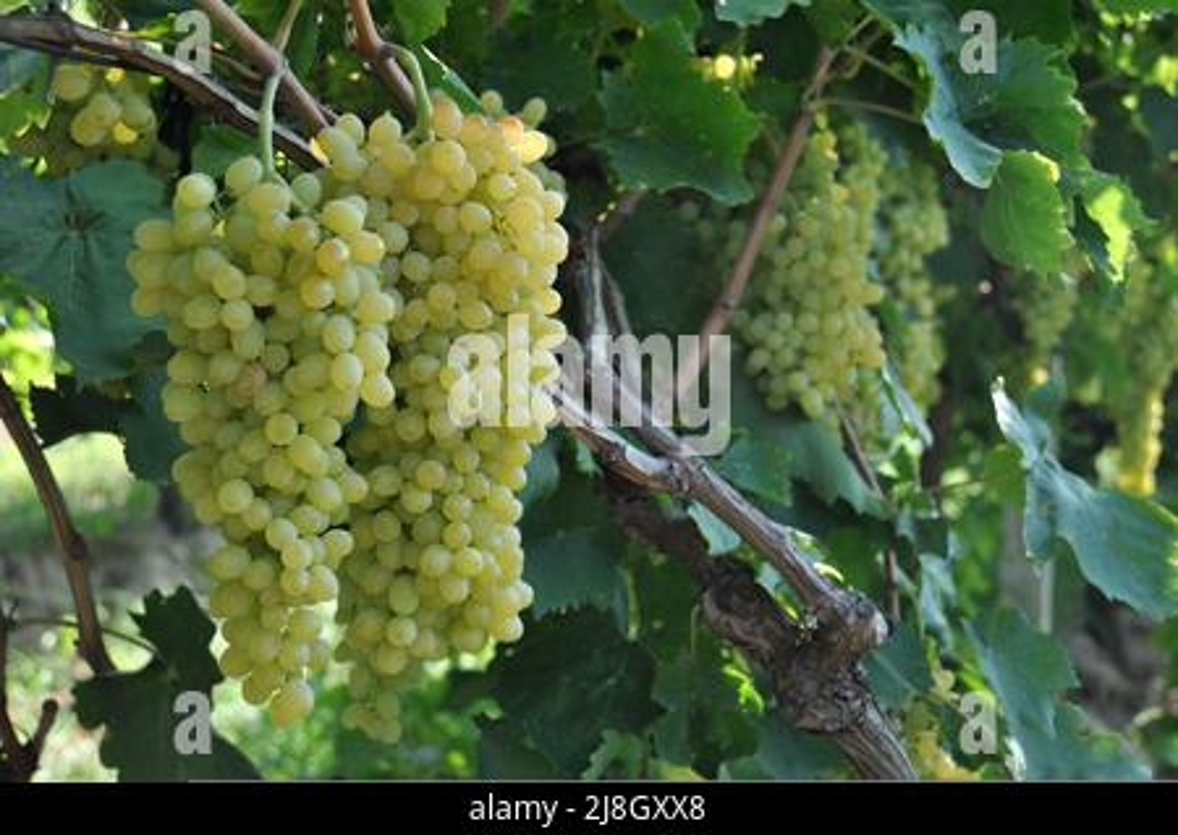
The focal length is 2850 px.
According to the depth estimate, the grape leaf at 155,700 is five feet from the camera.
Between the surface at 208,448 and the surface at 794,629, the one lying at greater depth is the surface at 794,629.
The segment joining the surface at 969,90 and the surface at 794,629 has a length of one foot.
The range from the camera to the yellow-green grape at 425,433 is four feet.
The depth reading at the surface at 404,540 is four feet.
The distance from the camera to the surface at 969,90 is four feet.
